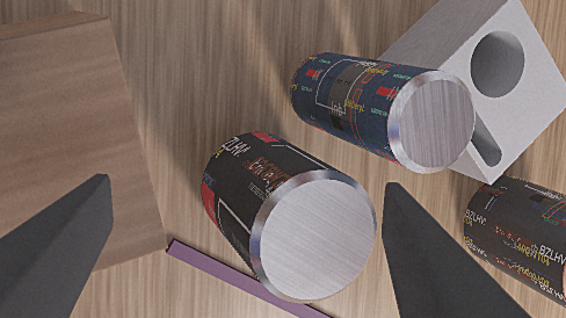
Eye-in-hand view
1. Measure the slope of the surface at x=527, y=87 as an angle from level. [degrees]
0 deg
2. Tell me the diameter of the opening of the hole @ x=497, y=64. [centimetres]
4.4 cm
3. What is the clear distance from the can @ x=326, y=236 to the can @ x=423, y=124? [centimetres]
1.9 cm
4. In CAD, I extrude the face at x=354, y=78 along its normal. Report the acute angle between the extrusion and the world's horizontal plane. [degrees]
0 deg
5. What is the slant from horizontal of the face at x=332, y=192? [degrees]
0 deg
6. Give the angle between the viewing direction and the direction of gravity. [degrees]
26 deg
